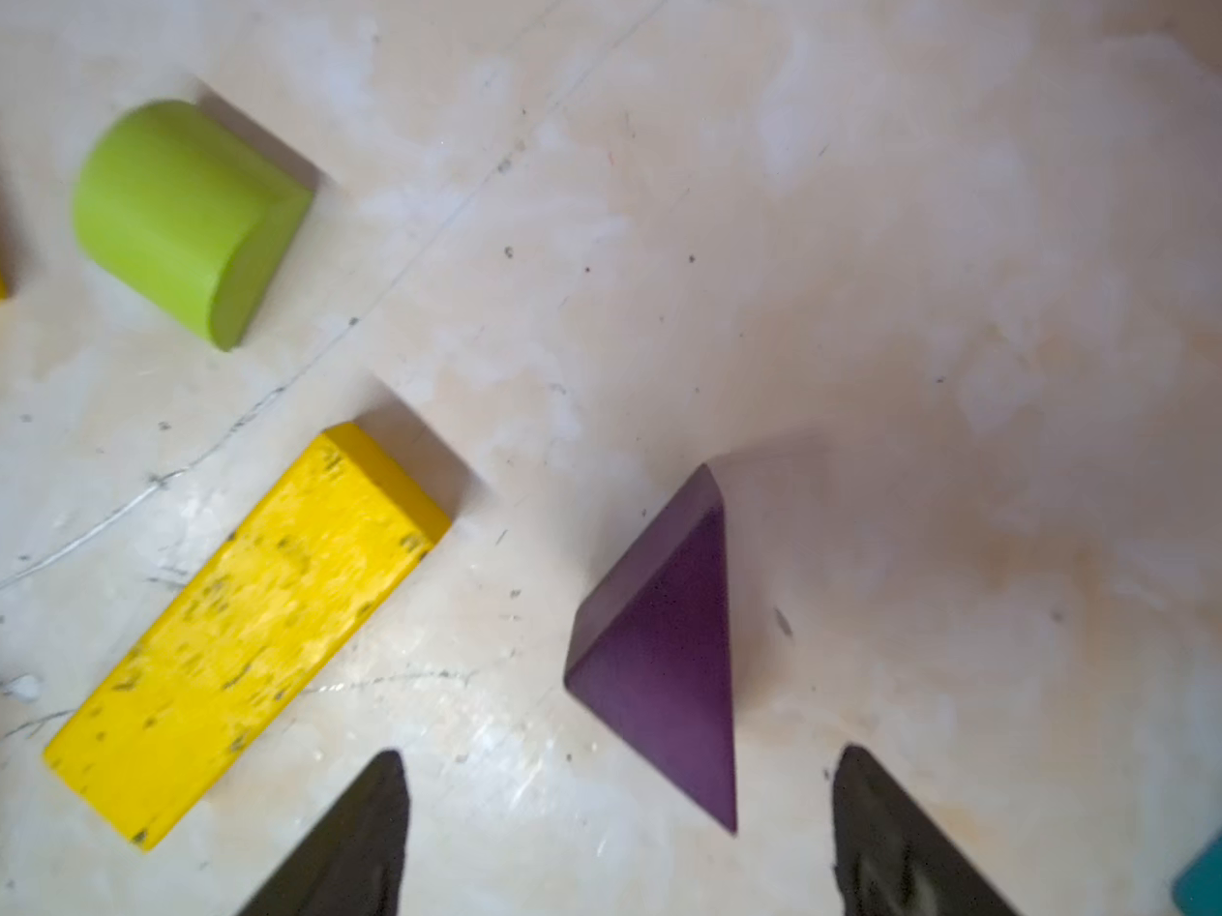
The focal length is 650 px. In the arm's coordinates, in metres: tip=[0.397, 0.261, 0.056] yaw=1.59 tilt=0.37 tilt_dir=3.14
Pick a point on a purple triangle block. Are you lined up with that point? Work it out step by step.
Purple triangle block: at (648, 648)
Spot straight below the gripper: (608, 729)
Gap right in the image: about 0.007 m
Gap up in the image: about 0.014 m
Image right, in the arm's axes = (cos(yaw), sin(yaw)) = (cos(1.59), sin(1.59)) = (-0.019, 1.000)
Image up, in the arm's axes = (-sin(yaw), cos(yaw)) = (-1.000, -0.019)
Move = gap right * image right + gap up * image up = 0.007 * (-0.019, 1.000) + 0.014 * (-1.000, -0.019) = (-0.014, 0.007) m
Goal = tip + move = (0.397, 0.261) + (-0.014, 0.007) = (0.383, 0.268) m
Distance to move = sqrt((-0.014)^2 + 0.007^2) = 0.016 m
Lined up (within 0.02 m)? 0.016 < 0.02, so yes
